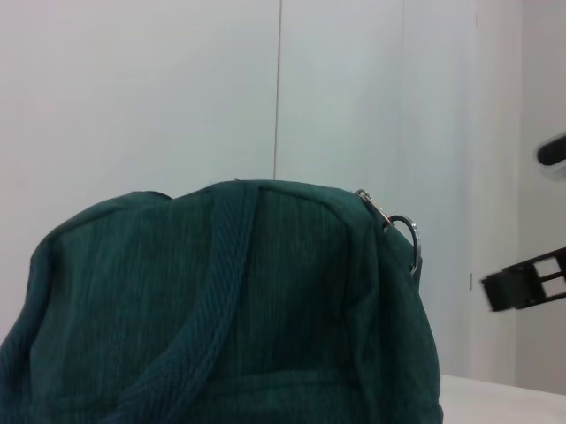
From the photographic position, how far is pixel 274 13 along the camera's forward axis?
2.337 ft

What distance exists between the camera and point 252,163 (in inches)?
26.67

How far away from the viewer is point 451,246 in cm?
110.8

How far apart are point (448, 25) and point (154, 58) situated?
74.1cm

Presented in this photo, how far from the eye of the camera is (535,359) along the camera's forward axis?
135.6 centimetres

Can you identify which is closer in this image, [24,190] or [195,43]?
[24,190]

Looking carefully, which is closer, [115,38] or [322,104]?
[115,38]

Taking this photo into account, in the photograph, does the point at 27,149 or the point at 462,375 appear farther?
the point at 462,375

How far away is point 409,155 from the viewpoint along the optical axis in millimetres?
972

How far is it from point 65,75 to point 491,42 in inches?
42.16

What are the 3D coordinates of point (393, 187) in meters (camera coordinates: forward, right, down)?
(0.933, 0.200, -0.047)

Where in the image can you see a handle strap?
(208,309)

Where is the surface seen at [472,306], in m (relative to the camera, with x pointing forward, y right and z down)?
(1.191, 0.428, 0.203)

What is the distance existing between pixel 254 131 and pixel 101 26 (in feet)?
0.728

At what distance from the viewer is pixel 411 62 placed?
0.980 m

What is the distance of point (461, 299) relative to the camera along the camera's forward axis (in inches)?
45.14

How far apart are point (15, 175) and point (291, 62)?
1.318ft

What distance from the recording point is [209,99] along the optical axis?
0.627 metres
